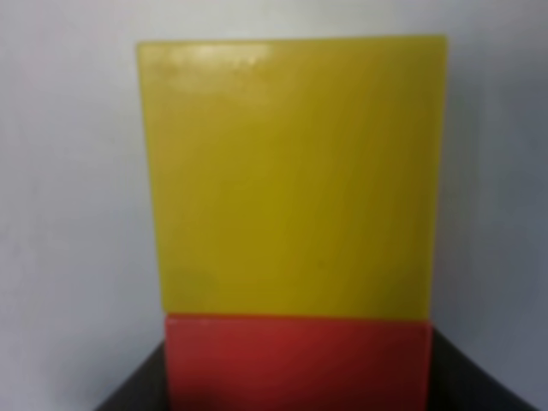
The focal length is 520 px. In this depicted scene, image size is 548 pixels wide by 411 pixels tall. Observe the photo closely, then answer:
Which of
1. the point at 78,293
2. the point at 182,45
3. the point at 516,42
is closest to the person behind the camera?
the point at 182,45

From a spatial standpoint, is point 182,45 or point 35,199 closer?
point 182,45

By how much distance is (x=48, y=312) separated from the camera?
0.132 metres

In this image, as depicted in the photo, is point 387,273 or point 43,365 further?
point 43,365

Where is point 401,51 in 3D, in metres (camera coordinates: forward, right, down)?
(0.080, 0.019, -0.024)

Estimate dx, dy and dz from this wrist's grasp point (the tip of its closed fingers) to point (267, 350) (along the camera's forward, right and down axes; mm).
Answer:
(-23, -4, -3)

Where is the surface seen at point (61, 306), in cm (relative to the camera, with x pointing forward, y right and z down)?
(13.2, -5.4, 2.5)

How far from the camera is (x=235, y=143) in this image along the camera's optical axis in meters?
0.085

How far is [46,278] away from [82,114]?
0.042m

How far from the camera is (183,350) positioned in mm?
98

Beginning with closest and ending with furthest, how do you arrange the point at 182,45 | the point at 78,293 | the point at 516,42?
the point at 182,45 < the point at 516,42 < the point at 78,293

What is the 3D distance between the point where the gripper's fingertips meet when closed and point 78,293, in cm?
5.3

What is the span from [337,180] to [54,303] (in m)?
0.084

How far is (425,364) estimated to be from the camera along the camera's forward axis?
9.7 cm

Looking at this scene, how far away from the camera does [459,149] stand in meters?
0.116

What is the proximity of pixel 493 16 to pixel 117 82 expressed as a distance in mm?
81

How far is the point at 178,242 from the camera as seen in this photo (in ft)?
0.300

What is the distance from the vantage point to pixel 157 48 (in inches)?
3.28

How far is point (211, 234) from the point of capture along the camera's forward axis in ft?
0.297

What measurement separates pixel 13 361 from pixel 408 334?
103mm

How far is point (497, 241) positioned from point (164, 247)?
0.250 ft

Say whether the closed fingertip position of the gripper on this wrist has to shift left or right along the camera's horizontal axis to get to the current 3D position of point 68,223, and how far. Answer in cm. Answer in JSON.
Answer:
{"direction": "left", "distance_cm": 5.2}

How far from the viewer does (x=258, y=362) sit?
0.321 ft

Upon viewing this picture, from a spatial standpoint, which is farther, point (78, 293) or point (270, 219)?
point (78, 293)

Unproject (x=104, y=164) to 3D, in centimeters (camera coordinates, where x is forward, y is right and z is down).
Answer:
(12.0, -3.9, -1.0)

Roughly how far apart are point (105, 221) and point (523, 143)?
96mm
